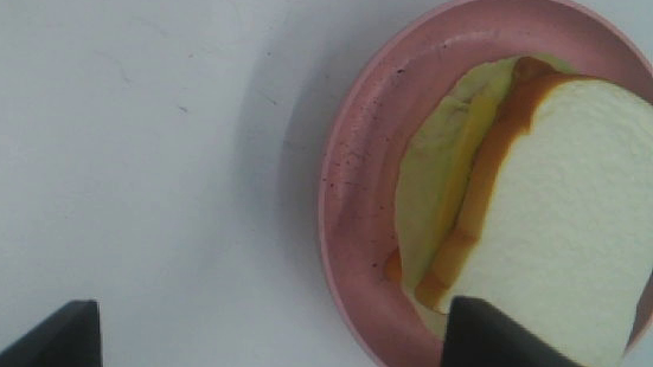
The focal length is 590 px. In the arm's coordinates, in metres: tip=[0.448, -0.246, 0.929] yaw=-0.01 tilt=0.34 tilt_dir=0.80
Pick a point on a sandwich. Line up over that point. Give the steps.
Sandwich: at (558, 212)
Going straight down, the gripper lands at: (179, 209)
Offset right in the image ≈ 0.171 m
Offset up in the image ≈ 0.002 m
Image right, in the arm's axes = (cos(yaw), sin(yaw)) = (cos(-0.01), sin(-0.01)) = (1.000, -0.010)
Image up, in the arm's axes = (-sin(yaw), cos(yaw)) = (0.010, 1.000)
Move = offset right × image right + offset up × image up = 0.171 × (1.000, -0.010) + 0.002 × (0.010, 1.000) = (0.171, 0.000) m
Target = tip + move = (0.448, -0.246) + (0.171, 0.000) = (0.619, -0.246) m
Length of the move = √(0.171² + 0.000²) = 0.171 m
Lined up already (within 0.02 m)? 0.171 ≥ 0.02, so no
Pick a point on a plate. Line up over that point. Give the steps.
Plate: at (369, 224)
Going straight down, the gripper lands at: (179, 209)
Offset right in the image ≈ 0.098 m
Offset up in the image ≈ -0.010 m
Image right, in the arm's axes = (cos(yaw), sin(yaw)) = (cos(-0.01), sin(-0.01)) = (1.000, -0.010)
Image up, in the arm's axes = (-sin(yaw), cos(yaw)) = (0.010, 1.000)
Move = offset right × image right + offset up × image up = 0.098 × (1.000, -0.010) + (-0.010) × (0.010, 1.000) = (0.098, -0.011) m
Target = tip + move = (0.448, -0.246) + (0.098, -0.011) = (0.546, -0.257) m
Length of the move = √(0.098² + (-0.011)²) = 0.099 m
Lined up already (within 0.02 m)? 0.099 ≥ 0.02, so no
